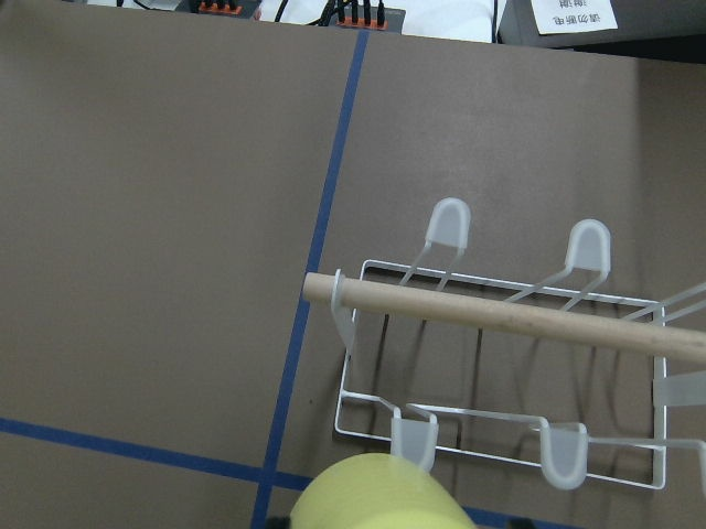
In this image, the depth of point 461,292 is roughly forty centimetres.
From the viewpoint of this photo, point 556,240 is forty-one centimetres away.
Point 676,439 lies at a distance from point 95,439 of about forty-two centimetres.
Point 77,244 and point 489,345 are thirty-five centimetres apart.
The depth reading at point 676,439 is thirty-six centimetres.
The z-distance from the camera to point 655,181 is forty-two centimetres.
